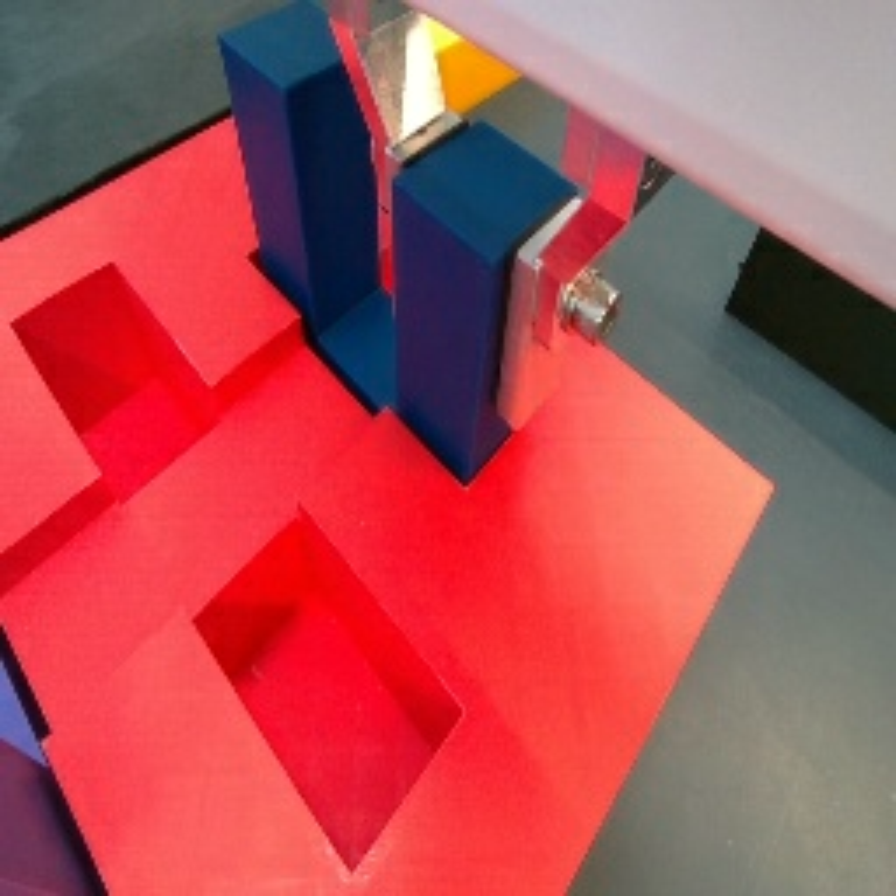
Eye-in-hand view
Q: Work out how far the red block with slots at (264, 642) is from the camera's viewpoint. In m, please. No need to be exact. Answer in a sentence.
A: Seen from the camera, the red block with slots at (264, 642) lies at a depth of 0.17 m.
